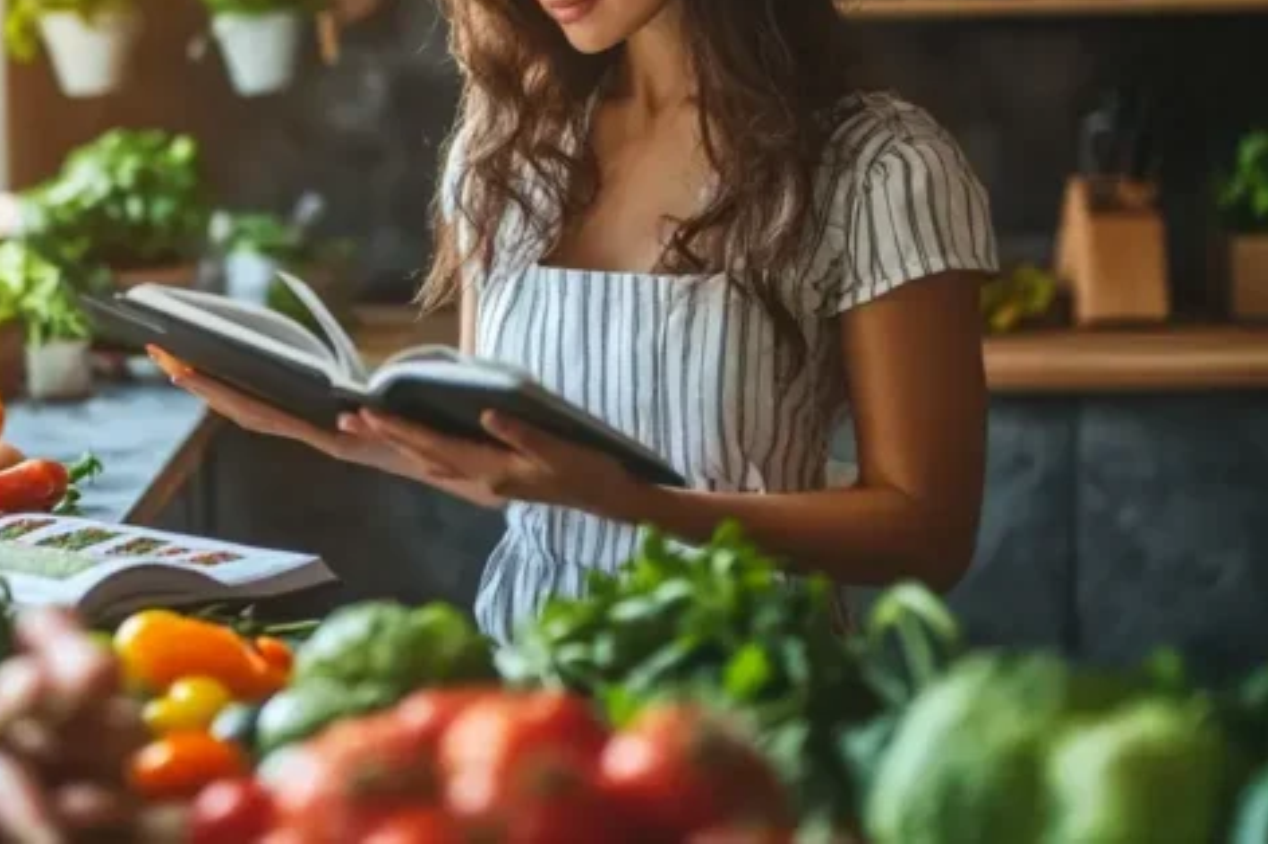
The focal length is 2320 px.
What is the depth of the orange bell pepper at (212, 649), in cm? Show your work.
Opposite edges: (114, 650), (291, 658)
Physical size ≈ 12.4 cm
Apparent size = √((291 − 114)² + (658 − 650)²) = 177 px
Depth = focal length × physical size ÷ apparent size = 2320 × 12.4 ÷ 177 = 162.5 cm
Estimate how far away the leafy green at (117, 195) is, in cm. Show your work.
Opposite edges: (23, 204), (209, 204)
Physical size ≈ 33.1 cm
Apparent size = 209 − 23 = 186 px
Depth = focal length × physical size ÷ apparent size = 2320 × 33.1 ÷ 186 = 412.9 cm
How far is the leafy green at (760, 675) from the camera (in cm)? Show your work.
Opposite edges: (499, 648), (859, 829)
Physical size ≈ 23.8 cm
Apparent size = √((859 − 499)² + (829 − 648)²) = 403 px
Depth = focal length × physical size ÷ apparent size = 2320 × 23.8 ÷ 403 = 137.0 cm
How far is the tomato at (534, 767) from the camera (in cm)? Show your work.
Opposite edges: (437, 760), (600, 760)
Physical size ≈ 7.6 cm
Apparent size = 600 − 437 = 163 px
Depth = focal length × physical size ÷ apparent size = 2320 × 7.6 ÷ 163 = 108.2 cm
